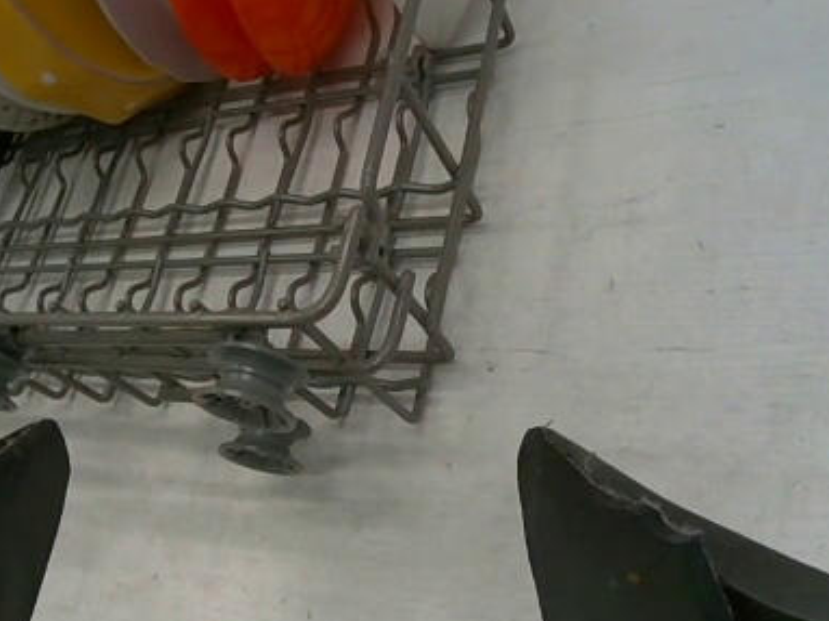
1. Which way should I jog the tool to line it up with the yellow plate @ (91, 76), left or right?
left
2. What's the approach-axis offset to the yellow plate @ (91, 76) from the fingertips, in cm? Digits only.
24.4
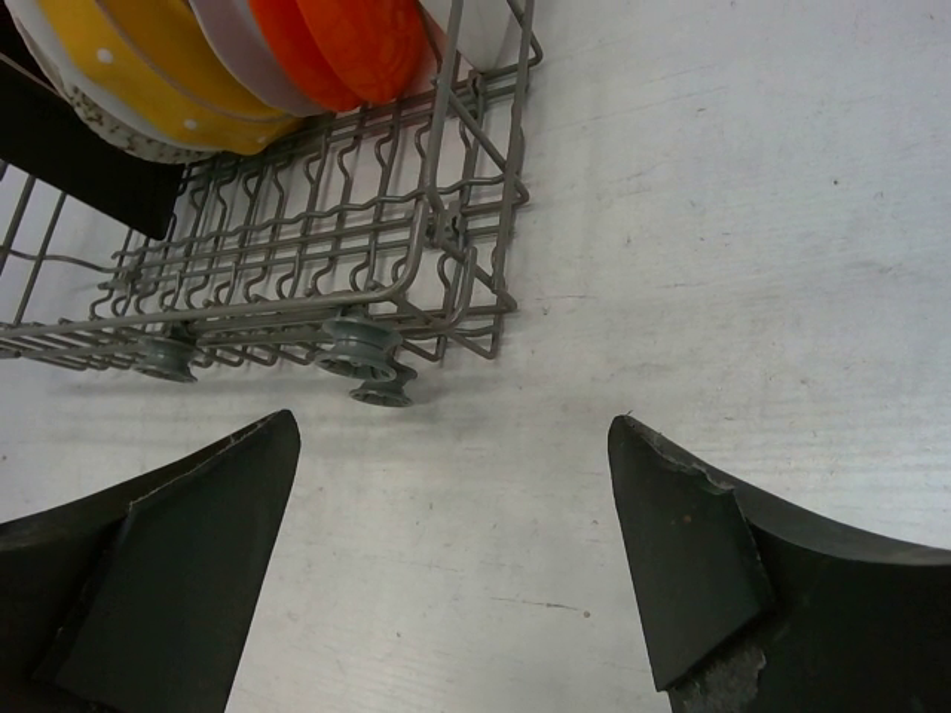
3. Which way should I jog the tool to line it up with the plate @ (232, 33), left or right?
left
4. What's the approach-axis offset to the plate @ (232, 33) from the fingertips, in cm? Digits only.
24.1
